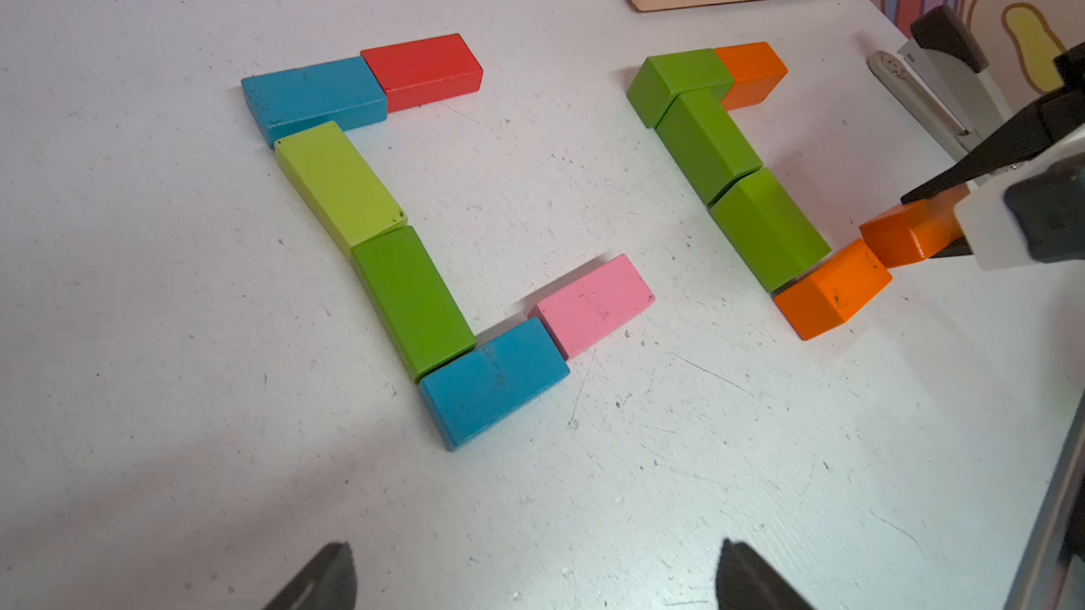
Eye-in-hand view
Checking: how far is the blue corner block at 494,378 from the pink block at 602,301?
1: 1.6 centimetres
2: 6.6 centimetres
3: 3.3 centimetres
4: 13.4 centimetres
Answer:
2: 6.6 centimetres
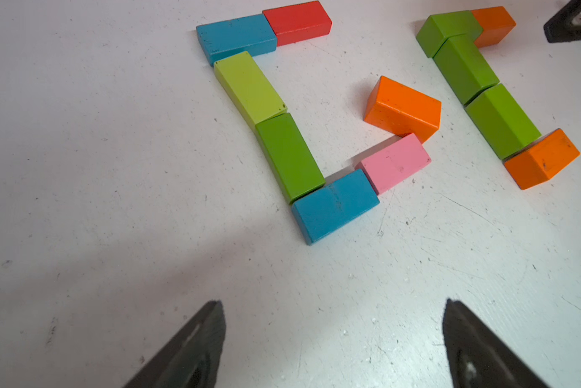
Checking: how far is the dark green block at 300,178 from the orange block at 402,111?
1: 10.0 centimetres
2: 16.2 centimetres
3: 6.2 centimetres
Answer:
1: 10.0 centimetres
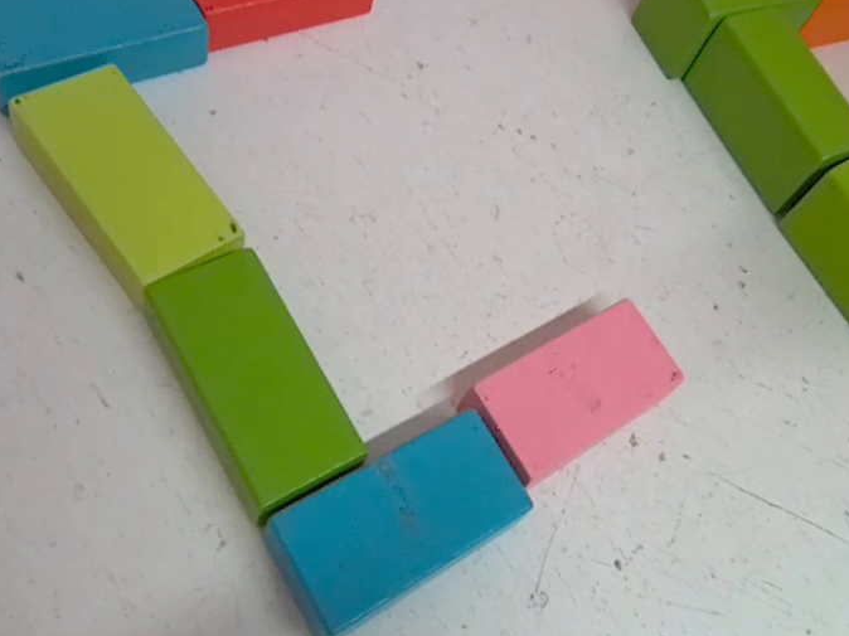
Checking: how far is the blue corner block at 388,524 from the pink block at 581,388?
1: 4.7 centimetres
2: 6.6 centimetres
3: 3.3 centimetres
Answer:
2: 6.6 centimetres
